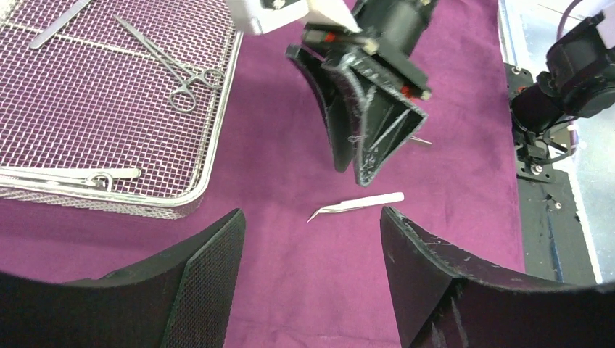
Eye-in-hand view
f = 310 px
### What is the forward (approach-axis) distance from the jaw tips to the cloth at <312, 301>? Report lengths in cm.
1.4 centimetres

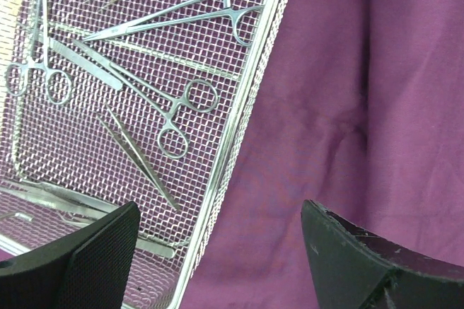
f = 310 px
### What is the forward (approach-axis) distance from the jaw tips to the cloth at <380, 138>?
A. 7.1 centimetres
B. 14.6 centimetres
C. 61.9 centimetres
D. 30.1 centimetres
A.

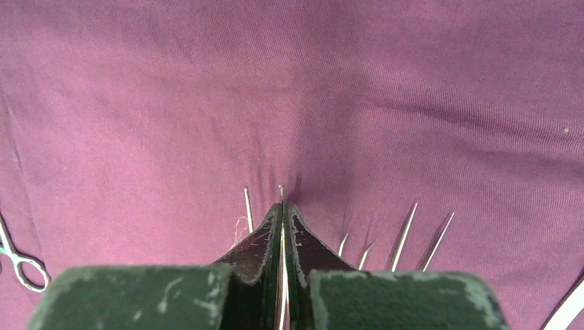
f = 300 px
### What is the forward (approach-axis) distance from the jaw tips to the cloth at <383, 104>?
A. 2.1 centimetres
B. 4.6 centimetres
A.

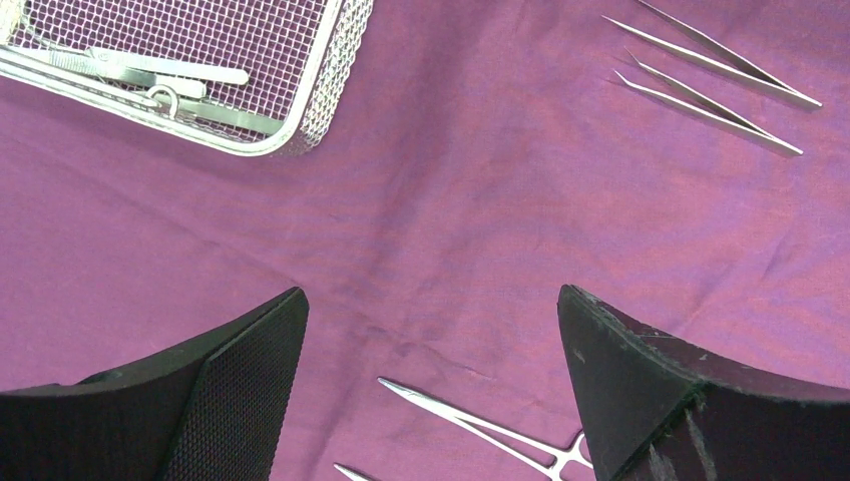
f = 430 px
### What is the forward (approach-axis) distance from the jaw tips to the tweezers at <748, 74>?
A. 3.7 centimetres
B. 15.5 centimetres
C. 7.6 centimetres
B.

